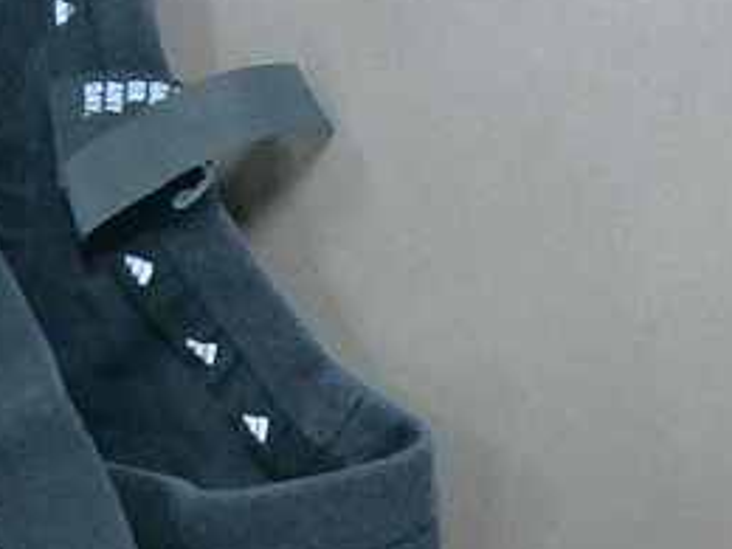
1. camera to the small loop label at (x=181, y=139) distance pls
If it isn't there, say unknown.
It's roughly 24.7 cm from the lens.
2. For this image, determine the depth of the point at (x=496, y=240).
It's about 24.7 cm away.
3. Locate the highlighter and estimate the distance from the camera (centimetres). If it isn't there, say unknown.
unknown
